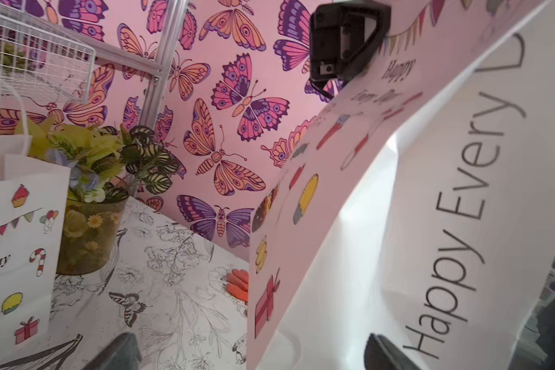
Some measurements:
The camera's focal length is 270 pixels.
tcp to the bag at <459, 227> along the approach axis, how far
0.044 meters.
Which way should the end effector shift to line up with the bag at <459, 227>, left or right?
Right.
